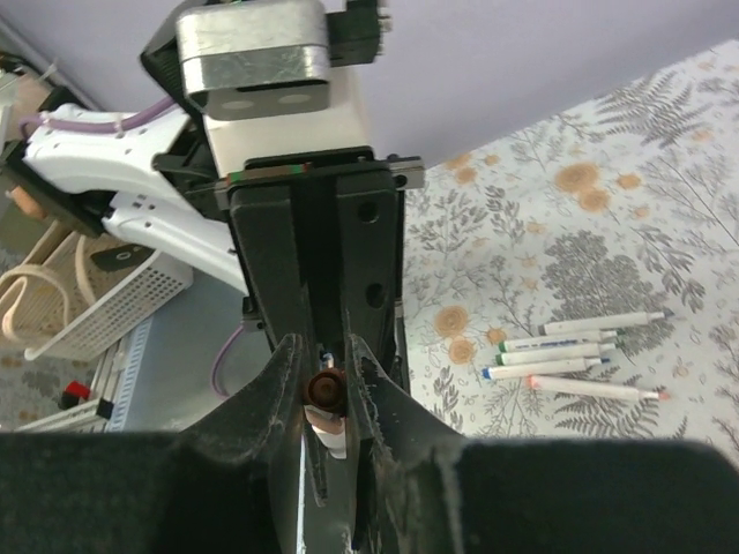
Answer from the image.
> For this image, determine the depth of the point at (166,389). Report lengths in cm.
73.6
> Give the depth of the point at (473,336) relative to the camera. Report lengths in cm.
54.2
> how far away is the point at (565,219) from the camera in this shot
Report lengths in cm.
56.9
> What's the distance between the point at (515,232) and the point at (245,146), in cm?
46.1
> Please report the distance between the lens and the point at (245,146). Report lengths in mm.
182
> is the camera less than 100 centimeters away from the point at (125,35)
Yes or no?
Yes
